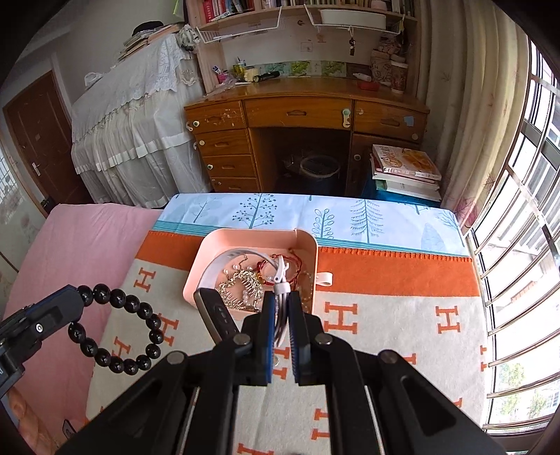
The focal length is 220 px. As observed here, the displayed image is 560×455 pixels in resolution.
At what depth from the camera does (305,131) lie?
122.4 centimetres

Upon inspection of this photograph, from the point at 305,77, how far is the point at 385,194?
903 mm

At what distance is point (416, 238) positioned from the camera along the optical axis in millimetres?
330

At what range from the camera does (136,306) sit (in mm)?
129

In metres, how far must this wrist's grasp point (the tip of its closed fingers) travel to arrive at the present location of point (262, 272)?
0.186

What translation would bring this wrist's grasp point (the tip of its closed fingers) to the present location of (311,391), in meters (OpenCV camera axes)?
(0.037, 0.148, 0.084)

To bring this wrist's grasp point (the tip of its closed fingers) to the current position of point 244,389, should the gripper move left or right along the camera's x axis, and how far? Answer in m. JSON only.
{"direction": "left", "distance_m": 0.048}

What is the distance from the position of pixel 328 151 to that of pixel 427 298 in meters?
1.229

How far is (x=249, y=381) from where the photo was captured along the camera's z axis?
66 millimetres

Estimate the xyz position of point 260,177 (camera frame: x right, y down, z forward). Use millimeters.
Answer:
(-117, -375, 1221)

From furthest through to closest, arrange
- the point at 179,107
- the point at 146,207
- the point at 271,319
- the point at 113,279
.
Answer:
the point at 146,207 > the point at 179,107 > the point at 113,279 > the point at 271,319

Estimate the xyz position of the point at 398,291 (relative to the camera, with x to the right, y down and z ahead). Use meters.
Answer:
(0.174, 0.075, 0.277)

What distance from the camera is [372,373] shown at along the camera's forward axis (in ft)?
0.208

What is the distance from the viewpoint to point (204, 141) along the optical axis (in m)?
1.049

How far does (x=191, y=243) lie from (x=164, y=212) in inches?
5.96

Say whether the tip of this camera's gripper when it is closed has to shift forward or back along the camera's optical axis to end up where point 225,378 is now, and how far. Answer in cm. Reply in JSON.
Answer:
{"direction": "back", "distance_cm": 7.2}

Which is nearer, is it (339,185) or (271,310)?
(271,310)

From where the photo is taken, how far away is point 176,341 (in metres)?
0.268

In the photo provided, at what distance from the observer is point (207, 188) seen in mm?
1435

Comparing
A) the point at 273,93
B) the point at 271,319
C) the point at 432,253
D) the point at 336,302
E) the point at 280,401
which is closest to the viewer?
the point at 271,319

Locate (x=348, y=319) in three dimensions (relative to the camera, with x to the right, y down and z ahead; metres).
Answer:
(0.091, 0.106, 0.265)

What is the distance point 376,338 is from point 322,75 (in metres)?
1.422

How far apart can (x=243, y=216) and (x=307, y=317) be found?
334 mm

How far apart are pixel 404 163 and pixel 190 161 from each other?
46.40 inches

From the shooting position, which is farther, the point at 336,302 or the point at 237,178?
the point at 237,178

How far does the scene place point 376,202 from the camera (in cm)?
39.3
